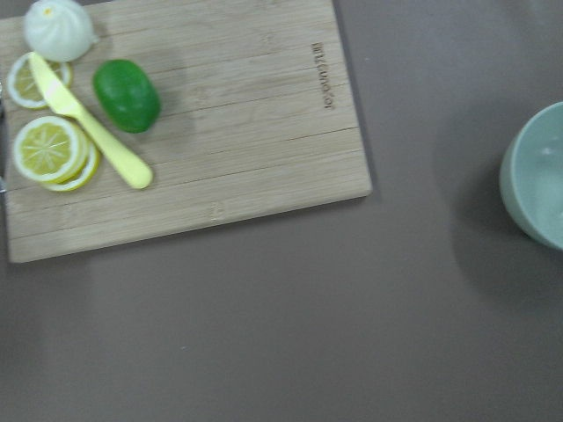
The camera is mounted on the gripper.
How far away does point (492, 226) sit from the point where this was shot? 39.2cm.
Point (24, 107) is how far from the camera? 38.4cm from the camera.
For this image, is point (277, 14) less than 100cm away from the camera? yes
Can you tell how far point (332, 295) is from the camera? The camera is 37.7cm from point (332, 295).
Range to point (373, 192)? Roughly 39.3cm.
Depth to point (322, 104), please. 39.1cm from the camera.
